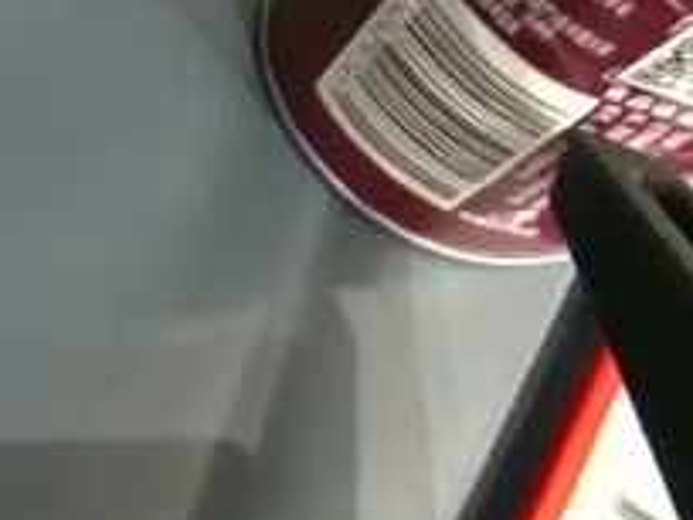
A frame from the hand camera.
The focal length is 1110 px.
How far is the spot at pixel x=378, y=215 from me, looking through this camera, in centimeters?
about 16.3 cm
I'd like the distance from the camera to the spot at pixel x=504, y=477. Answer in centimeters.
about 16.0 cm
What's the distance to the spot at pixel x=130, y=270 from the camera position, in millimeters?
about 146 mm
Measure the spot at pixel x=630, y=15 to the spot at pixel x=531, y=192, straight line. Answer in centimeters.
about 3.6 cm
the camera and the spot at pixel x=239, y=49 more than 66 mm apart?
yes
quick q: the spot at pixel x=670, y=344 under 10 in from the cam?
yes
